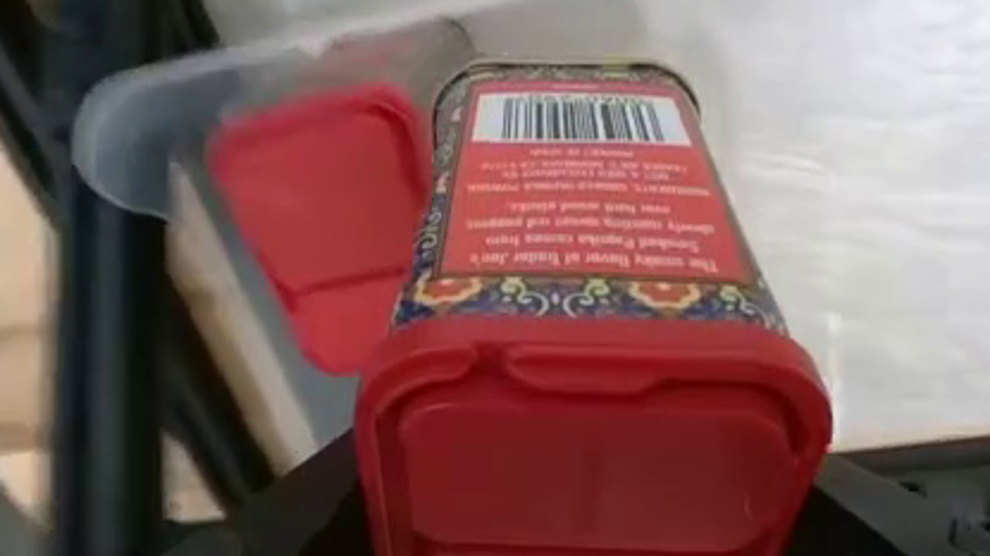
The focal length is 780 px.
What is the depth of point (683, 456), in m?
0.074
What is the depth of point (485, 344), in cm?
7.0
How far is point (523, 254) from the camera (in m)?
0.081
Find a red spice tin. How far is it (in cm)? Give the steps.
Location: (592, 404)
Opposite edges: (364, 381), (822, 388)
Apparent size = √((822 - 364)² + (388 - 381)²) = 458 px
Physical size ≈ 4.2 cm
Distance = focal length × physical size / apparent size = 780 × 4.2 / 458 = 7.2 cm
